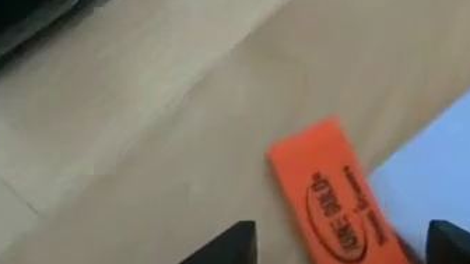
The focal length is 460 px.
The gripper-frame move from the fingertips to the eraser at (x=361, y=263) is 0.5 centimeters to the right, 0.7 centimeters down and 0.1 centimeters back.
